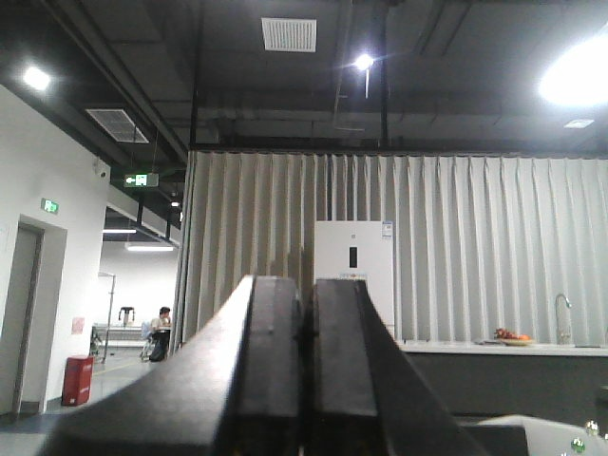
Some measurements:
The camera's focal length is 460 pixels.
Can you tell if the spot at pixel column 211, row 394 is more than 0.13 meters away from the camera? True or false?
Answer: False.
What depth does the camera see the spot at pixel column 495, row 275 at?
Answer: Roughly 413.8 centimeters.
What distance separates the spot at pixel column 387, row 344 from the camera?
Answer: Roughly 8.7 centimeters.
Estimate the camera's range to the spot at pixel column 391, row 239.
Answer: Roughly 349.4 centimeters.
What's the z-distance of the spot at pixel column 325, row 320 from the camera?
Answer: Roughly 9.2 centimeters.
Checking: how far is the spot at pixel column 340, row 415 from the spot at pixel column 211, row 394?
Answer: Roughly 1.9 centimeters.
